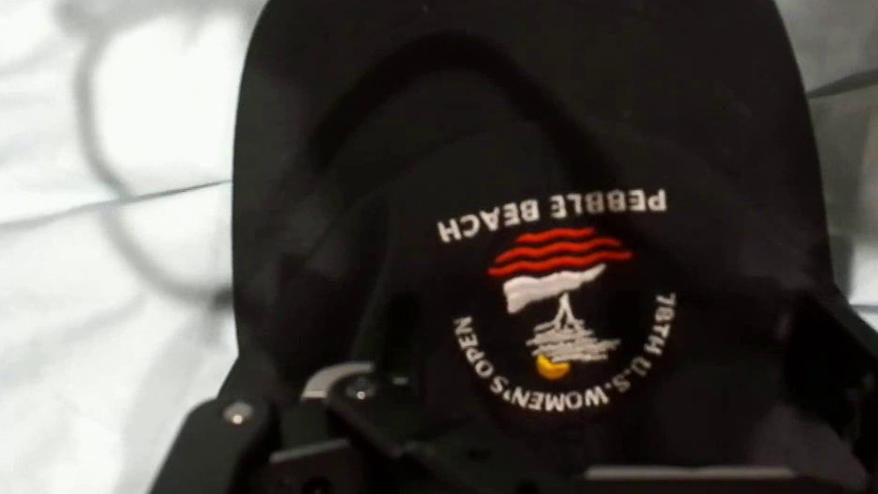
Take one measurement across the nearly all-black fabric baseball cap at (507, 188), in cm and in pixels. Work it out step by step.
Actual size: about 16.2 cm
Edges: (234, 179), (822, 199)
Size in pixels = sqrt((822 - 234)^2 + (199 - 179)^2) = 588 px
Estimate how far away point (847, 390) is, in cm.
13.9
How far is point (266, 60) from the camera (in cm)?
19.2
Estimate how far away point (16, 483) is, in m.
0.22
